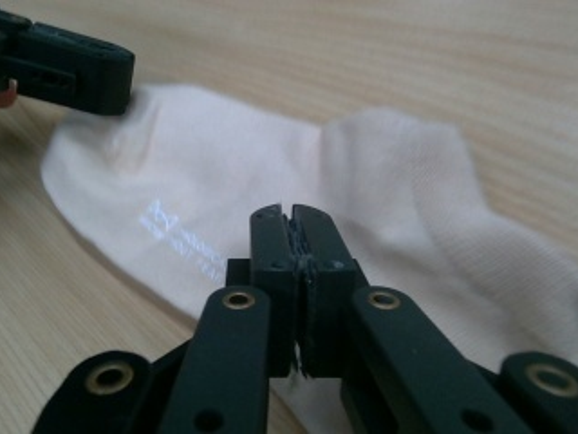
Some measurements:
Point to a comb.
not in the image

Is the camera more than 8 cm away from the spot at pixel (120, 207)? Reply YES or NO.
YES

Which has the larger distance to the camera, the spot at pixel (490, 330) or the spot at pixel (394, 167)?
spot at pixel (394, 167)

